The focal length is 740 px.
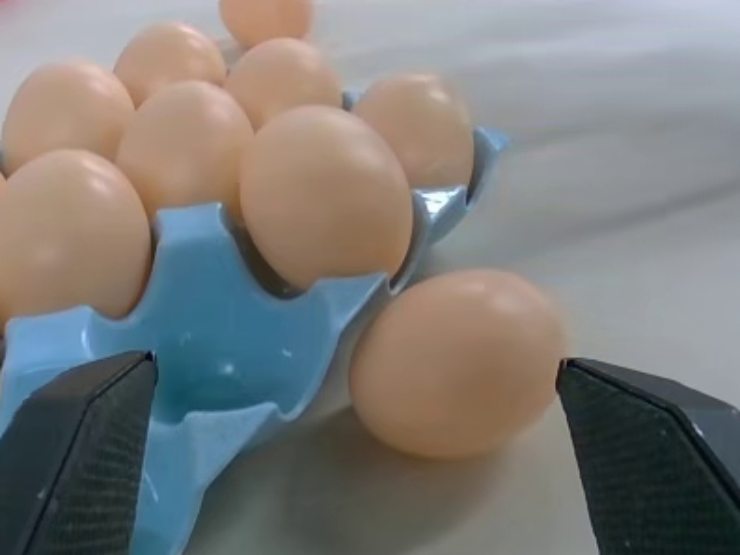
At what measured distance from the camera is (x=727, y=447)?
0.074m

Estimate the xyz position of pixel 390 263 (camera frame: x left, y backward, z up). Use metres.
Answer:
(-0.005, -0.188, 0.003)

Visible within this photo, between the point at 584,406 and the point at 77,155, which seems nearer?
the point at 584,406

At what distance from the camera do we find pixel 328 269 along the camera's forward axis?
0.183 metres

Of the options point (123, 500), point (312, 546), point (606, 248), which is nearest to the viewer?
point (123, 500)

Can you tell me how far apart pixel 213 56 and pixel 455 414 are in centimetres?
16.8

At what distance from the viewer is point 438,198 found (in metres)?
0.216

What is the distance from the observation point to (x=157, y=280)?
0.179 m

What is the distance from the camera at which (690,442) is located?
0.245ft

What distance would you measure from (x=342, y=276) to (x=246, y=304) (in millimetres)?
25

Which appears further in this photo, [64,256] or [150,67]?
[150,67]

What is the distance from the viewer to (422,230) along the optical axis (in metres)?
0.205

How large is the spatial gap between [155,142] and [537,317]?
11.5 cm

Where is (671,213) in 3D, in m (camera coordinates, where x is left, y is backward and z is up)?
(-0.100, -0.255, 0.021)

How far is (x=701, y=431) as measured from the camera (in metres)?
0.076

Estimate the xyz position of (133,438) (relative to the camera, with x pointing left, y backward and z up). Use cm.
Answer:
(3.1, -9.3, -2.1)

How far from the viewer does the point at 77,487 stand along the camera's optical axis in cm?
6.7

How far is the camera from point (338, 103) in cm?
26.1

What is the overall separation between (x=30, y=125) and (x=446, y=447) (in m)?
0.155

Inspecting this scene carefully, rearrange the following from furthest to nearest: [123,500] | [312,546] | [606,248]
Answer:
[606,248]
[312,546]
[123,500]

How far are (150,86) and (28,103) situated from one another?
43 mm

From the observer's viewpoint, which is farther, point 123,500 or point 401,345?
point 401,345
